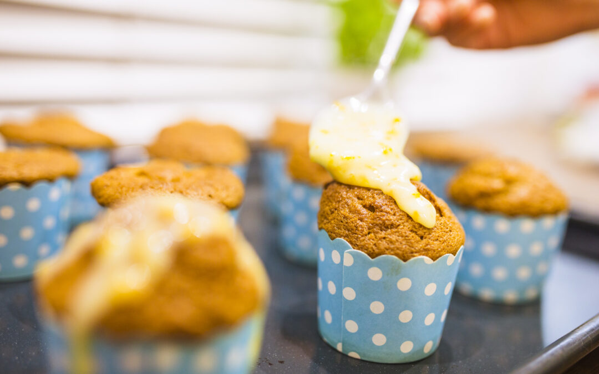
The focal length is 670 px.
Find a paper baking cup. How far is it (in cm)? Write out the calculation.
Location: (163, 352)
Endpoints: (49, 356), (259, 351)
Size in the image = sqrt((259 - 49)^2 + (356 - 351)^2) = 210 px
True size ≈ 5.9 cm
Depth = focal length * true size / size in the image = 670 * 5.9 / 210 = 18.8 cm
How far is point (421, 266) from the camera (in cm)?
27.3
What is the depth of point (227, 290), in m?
0.20
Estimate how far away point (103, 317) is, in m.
0.18
